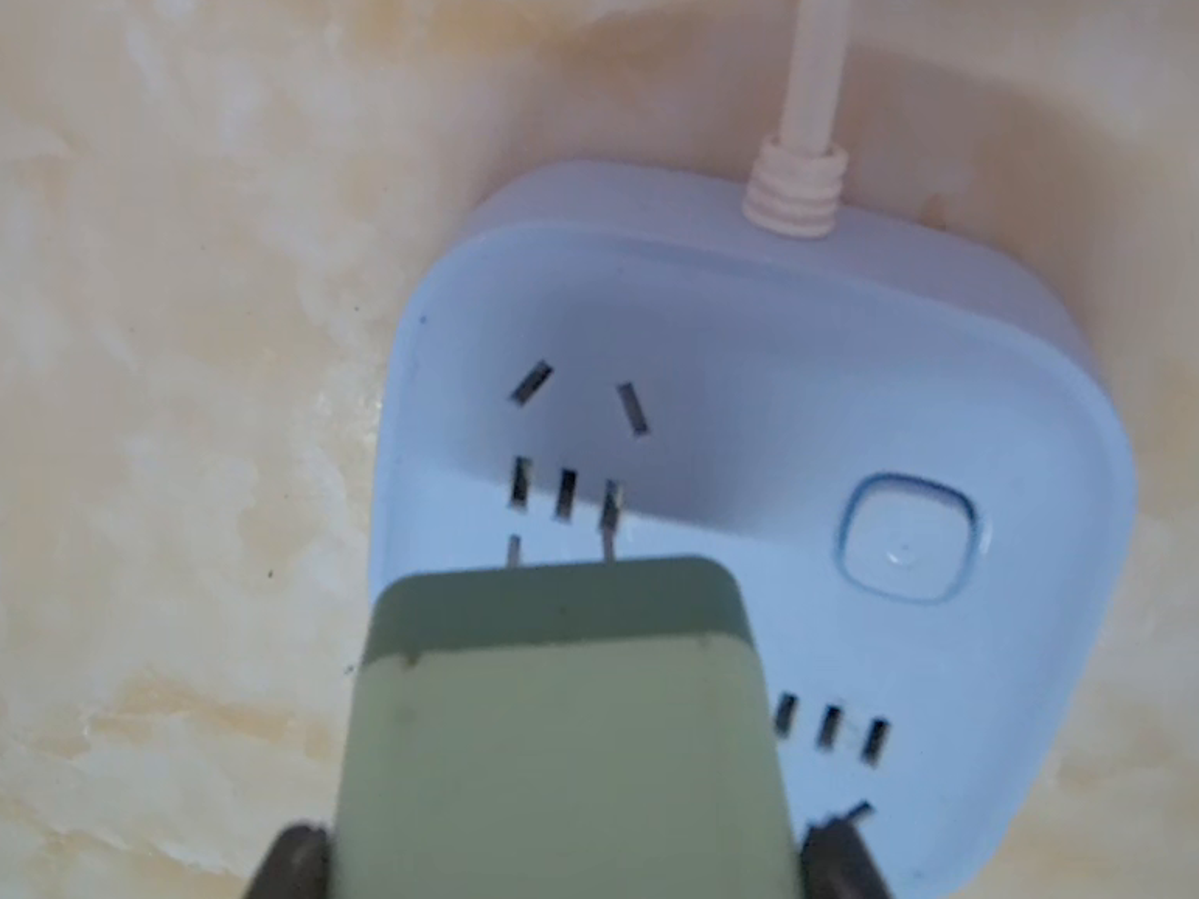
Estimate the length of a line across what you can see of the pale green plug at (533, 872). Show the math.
True span ≈ 3.8 cm
Edges: (327, 887), (798, 855)
Apparent span = sqrt((798 - 327)^2 + (887 - 855)^2) = 472 px
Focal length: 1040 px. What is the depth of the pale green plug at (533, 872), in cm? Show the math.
Distance = focal length * true span / apparent span = 1040 * 3.8 / 472 = 8.4 cm
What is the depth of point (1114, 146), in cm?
13.8
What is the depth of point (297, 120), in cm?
16.3
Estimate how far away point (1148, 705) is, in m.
0.17
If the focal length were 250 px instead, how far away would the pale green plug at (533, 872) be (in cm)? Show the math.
Distance = focal length * true span / apparent span = 250 * 3.8 / 472 = 2.0 cm
